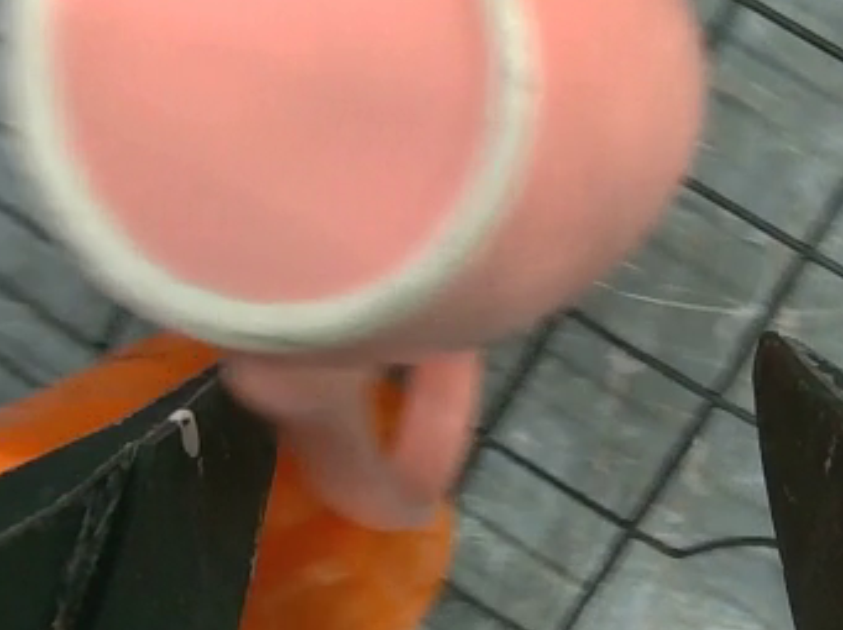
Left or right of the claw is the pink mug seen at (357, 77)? Left.
